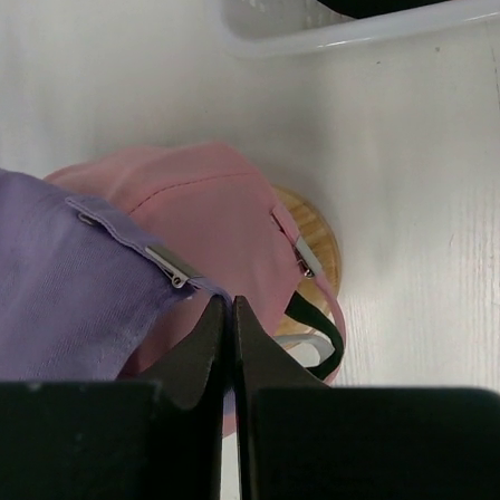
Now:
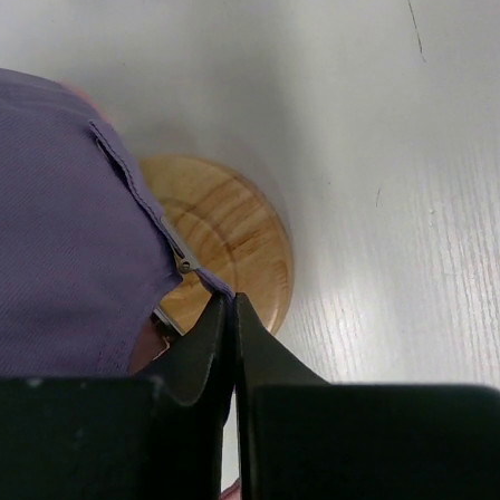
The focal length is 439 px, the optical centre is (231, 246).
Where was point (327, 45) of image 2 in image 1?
[431, 120]
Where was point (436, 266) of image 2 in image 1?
[488, 296]
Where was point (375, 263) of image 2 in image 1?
[441, 288]
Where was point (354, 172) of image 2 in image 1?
[436, 218]
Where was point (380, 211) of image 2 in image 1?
[451, 250]
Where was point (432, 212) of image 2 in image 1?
[491, 257]
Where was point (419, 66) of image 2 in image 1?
[499, 148]
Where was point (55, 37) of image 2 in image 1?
[213, 77]
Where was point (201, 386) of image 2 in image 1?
on the gripper
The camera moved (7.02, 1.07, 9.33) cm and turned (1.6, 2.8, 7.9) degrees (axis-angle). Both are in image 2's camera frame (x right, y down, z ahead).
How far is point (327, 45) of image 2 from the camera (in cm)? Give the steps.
In image 1: (431, 120)
Lens distortion: small
With the camera's turn undone = (431, 120) rotated by (-1.6, -2.8, -7.9) degrees = (387, 111)
Disparity in y = 111 - 45 = 66 px
Pixels from centre = 111 - 246 = -135 px
Depth = (focal length * move down - pixels from centre * move ahead) / disparity = (439 * 1.07 - (-135) * 9.33) / 66 = (469.73 - (-1259.55)) / 66 = 1729.28 / 66 = 26.2 cm
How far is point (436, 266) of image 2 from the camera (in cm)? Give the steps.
In image 1: (488, 296)
Lens distortion: too large to triangulate
Depth ≈ 25.7 cm
